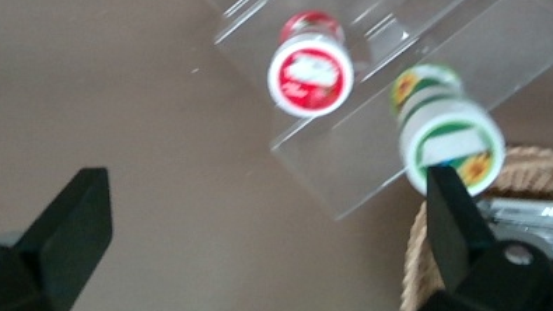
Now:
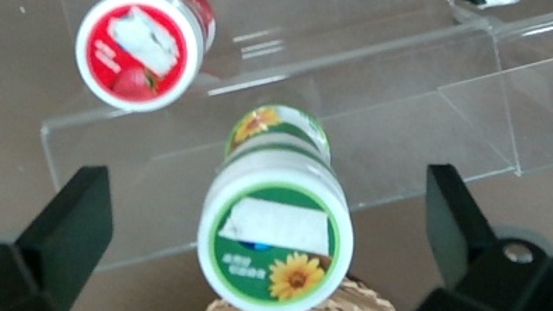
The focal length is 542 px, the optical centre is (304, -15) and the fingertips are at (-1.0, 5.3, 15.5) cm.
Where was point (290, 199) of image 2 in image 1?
[451, 129]
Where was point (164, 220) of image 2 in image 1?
[373, 166]
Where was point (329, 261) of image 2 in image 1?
[490, 151]
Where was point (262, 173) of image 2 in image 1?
[428, 122]
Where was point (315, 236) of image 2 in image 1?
[476, 142]
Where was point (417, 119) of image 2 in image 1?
[509, 33]
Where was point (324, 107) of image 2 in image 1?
[442, 50]
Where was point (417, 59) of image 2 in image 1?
out of view
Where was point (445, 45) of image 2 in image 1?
out of view
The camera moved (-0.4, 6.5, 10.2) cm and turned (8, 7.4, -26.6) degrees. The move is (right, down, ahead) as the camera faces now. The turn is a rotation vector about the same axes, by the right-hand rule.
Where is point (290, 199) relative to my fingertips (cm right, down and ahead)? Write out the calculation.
Same point in image 1: (451, 129)
Lens distortion: small
Corrected for the turn = (451, 129) rotated by (-8, -7.4, 26.6) degrees = (287, 245)
Parallax in y = 245 - 199 = 46 px
Pixels from centre = 245 - (-15) = 260 px
Depth = (focal length * move down - pixels from centre * move ahead) / parallax = (542 * 6.5 - 260 * 10.2) / 46 = (3523 - 2652) / 46 = 871 / 46 = 18.9 cm
Right of the camera = (x - centre x) * depth / focal length = (290 - 304) * 18.9 / 542 = -0.5 cm
Down from the camera = (y - centre y) * depth / focal length = (199 - (-15)) * 18.9 / 542 = 7.5 cm
Offset = (right, down, depth) - fingertips = (-0.5, 7.5, 18.9) - (-1.0, 5.3, 15.5) = (0.5, 2.2, 3.4) cm
Would closing now pinch that exact spot? no
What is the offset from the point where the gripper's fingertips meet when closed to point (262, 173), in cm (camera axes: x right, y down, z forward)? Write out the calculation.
Same point in image 1: (428, 122)
Lens distortion: small
Corrected for the turn = (428, 122) rotated by (-8, -7.4, 26.6) degrees = (268, 228)
Parallax in y = 228 - 173 = 55 px
Pixels from centre = 228 - (-15) = 243 px
Depth = (focal length * move down - pixels from centre * move ahead) / parallax = (542 * 6.5 - 243 * 10.2) / 55 = (3523 - 2478.6) / 55 = 1044.4 / 55 = 19.0 cm
Right of the camera = (x - centre x) * depth / focal length = (262 - 304) * 19.0 / 542 = -1.5 cm
Down from the camera = (y - centre y) * depth / focal length = (173 - (-15)) * 19.0 / 542 = 6.6 cm
Offset = (right, down, depth) - fingertips = (-1.5, 6.6, 19.0) - (-1.0, 5.3, 15.5) = (-0.5, 1.3, 3.5) cm
Would closing now pinch that exact spot? no
